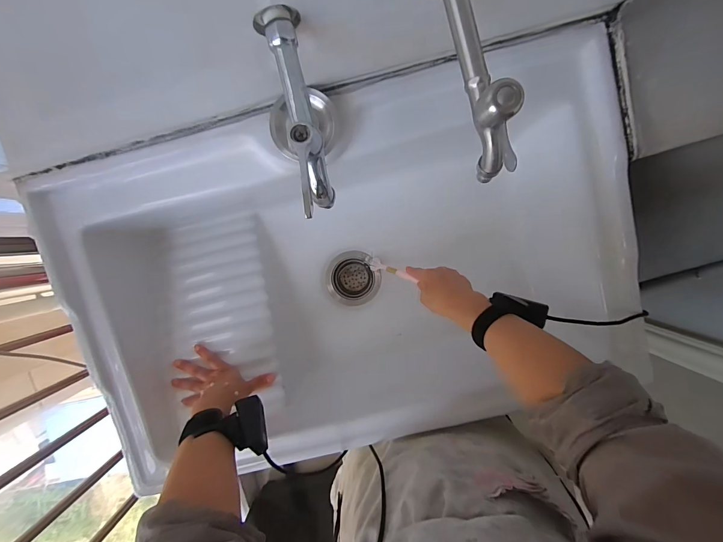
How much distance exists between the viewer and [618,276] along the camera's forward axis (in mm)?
488

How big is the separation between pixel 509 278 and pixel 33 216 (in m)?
0.736

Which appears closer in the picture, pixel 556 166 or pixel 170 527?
pixel 170 527

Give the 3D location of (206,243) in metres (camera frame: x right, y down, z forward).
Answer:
(-0.319, -0.058, 0.697)

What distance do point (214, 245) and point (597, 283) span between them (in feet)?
2.272

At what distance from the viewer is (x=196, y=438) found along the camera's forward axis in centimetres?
39.7

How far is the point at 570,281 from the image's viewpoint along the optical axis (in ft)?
1.755

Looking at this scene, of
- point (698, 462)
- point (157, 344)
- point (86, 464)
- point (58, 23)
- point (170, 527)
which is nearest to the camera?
point (698, 462)

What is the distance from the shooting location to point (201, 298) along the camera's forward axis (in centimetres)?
67.9

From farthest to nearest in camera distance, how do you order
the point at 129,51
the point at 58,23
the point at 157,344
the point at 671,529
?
the point at 129,51
the point at 58,23
the point at 157,344
the point at 671,529

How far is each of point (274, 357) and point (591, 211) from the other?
544mm

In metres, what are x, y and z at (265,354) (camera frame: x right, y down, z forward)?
(-0.167, 0.144, 0.589)

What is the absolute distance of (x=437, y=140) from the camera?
566 mm

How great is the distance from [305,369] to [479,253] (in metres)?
0.383

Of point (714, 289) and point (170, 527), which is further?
point (714, 289)

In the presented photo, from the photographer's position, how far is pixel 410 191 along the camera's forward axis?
0.633 metres

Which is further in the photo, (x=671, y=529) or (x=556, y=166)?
(x=556, y=166)

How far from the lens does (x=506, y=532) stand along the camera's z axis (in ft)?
0.854

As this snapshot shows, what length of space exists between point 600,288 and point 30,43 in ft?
5.176

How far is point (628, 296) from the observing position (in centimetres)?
49.2

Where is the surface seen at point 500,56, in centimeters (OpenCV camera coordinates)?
(19.8, -30.7, 48.8)

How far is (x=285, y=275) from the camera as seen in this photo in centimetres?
64.1

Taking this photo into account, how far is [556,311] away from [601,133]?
0.269m
